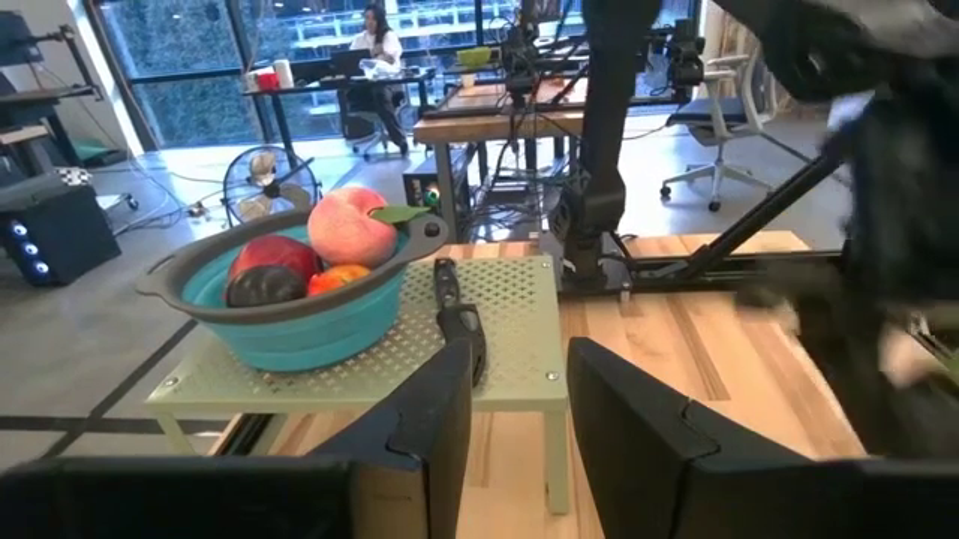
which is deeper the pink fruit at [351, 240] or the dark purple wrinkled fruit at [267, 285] the pink fruit
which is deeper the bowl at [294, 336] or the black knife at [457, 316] the black knife
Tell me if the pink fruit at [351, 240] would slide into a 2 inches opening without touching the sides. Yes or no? no
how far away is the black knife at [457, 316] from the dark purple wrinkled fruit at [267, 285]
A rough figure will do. 15 centimeters
